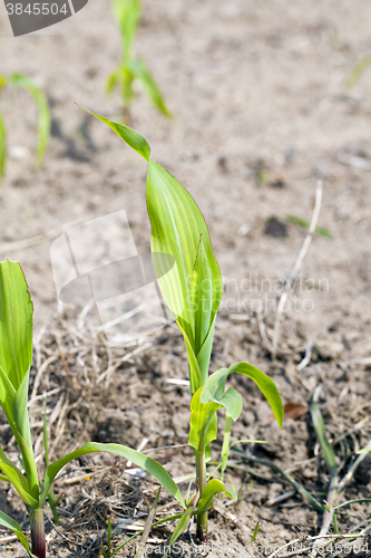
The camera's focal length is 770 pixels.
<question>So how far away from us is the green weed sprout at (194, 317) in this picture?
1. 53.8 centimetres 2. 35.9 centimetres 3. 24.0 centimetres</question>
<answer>2</answer>
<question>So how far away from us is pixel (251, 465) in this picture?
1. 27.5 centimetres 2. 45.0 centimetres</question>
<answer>2</answer>
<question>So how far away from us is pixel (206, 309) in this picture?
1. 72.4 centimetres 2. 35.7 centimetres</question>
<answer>2</answer>
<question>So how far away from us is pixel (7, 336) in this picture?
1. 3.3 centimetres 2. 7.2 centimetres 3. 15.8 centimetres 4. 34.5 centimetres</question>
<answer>4</answer>
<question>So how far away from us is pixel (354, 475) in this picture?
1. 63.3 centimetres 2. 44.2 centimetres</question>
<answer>2</answer>
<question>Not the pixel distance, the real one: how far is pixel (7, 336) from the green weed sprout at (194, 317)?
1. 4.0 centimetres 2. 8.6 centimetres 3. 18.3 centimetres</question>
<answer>2</answer>
